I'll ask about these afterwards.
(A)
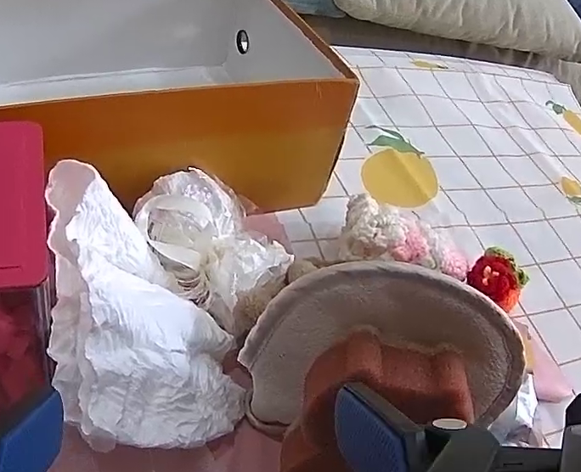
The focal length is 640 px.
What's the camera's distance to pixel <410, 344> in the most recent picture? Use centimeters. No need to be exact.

26 cm

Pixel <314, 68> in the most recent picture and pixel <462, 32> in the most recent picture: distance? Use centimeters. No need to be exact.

39 cm

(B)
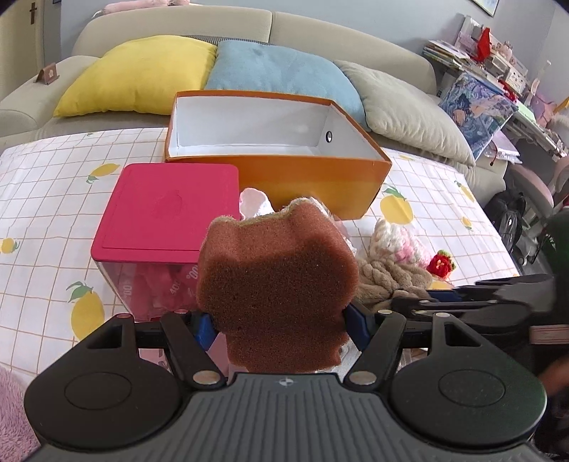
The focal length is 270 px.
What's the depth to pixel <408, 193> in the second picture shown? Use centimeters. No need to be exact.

50 cm

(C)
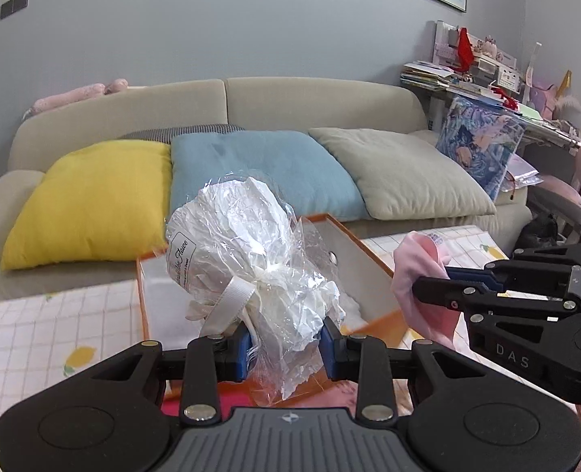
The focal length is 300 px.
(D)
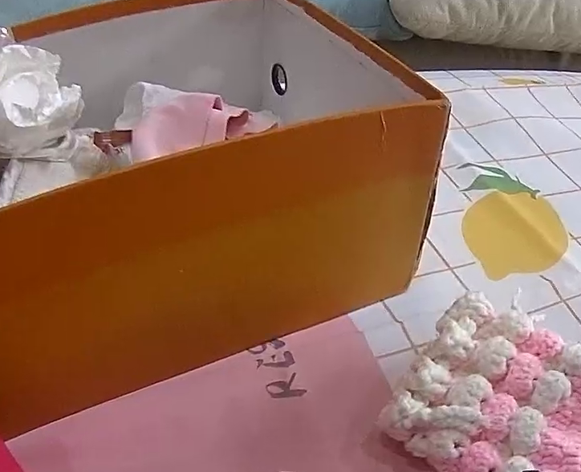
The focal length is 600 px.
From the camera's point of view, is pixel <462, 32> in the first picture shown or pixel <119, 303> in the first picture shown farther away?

pixel <462, 32> in the first picture shown

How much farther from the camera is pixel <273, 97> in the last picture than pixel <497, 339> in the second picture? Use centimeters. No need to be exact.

32 cm

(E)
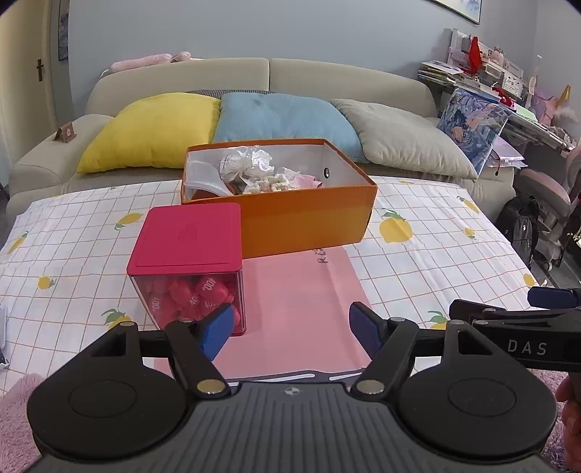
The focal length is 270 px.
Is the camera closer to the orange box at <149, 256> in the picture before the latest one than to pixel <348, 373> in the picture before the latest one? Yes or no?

yes

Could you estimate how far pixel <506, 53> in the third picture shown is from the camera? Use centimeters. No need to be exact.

135 cm

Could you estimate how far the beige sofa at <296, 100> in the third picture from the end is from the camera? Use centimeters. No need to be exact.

114 cm

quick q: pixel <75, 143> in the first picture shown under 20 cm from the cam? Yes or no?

no

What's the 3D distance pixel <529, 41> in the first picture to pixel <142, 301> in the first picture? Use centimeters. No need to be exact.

71 cm

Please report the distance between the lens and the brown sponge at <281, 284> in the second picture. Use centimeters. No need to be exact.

10 cm

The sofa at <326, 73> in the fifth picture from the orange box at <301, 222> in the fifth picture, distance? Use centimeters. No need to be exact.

112 cm

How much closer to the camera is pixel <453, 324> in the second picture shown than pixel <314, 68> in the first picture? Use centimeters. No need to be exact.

39 cm

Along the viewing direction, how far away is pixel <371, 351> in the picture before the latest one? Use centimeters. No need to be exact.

28 cm

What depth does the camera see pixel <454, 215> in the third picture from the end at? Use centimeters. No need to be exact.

68 cm

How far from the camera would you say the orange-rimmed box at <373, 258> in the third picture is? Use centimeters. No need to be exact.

38 cm

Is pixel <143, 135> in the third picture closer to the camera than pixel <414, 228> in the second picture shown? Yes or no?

no

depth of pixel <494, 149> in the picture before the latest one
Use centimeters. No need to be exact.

43 cm

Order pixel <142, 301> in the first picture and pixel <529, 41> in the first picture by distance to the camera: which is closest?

pixel <142, 301> in the first picture

